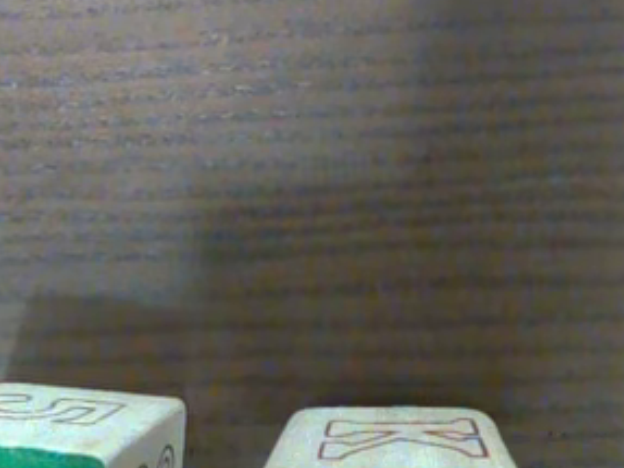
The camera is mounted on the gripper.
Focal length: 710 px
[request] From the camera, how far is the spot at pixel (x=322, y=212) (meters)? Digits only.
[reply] 0.108
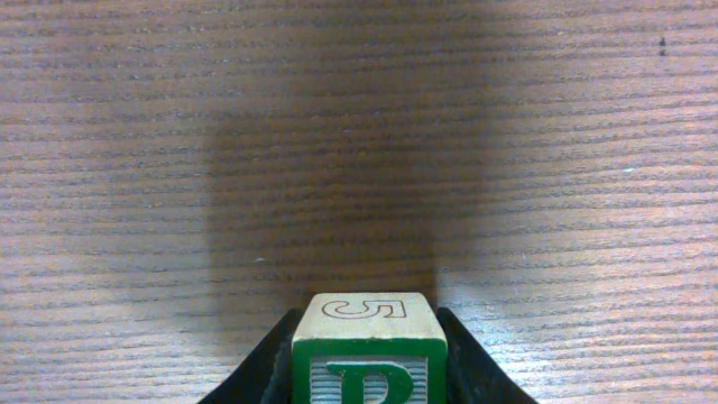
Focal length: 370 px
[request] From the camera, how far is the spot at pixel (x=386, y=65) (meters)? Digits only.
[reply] 0.090
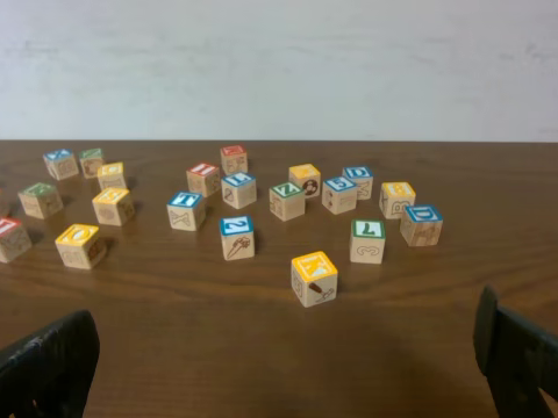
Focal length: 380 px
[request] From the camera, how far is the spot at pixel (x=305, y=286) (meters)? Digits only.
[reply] 0.303
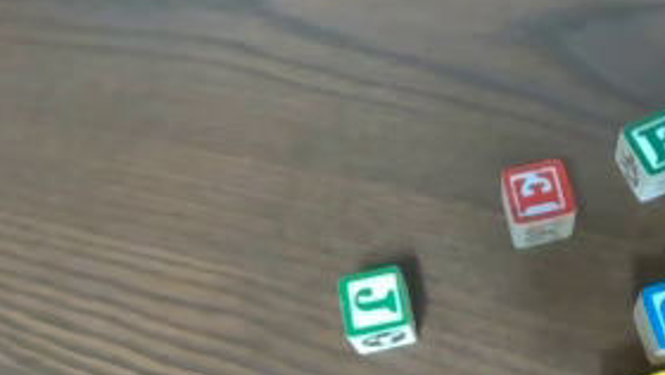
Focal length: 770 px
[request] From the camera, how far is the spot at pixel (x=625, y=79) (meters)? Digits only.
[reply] 0.410
